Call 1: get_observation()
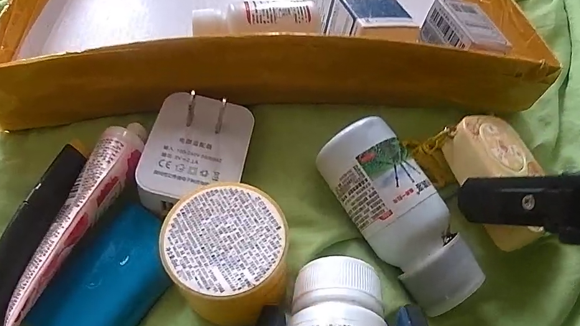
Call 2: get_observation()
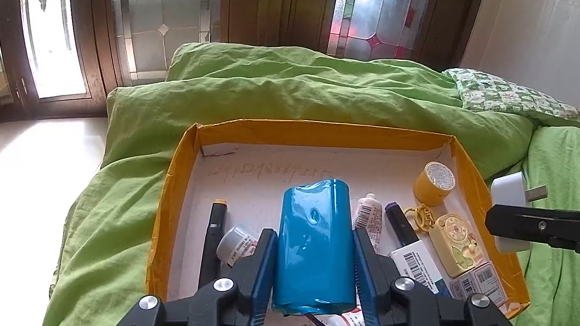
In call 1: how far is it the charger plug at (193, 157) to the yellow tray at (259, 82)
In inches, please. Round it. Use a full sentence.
As the crow flies, the charger plug at (193, 157) to the yellow tray at (259, 82) is 2 inches.
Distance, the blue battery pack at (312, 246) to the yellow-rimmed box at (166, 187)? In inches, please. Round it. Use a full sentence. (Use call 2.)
The distance from the blue battery pack at (312, 246) to the yellow-rimmed box at (166, 187) is 6 inches.
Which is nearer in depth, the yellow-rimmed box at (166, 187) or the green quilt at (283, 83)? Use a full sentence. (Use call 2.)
Of the two, the yellow-rimmed box at (166, 187) and the green quilt at (283, 83), the one nearest the camera is the yellow-rimmed box.
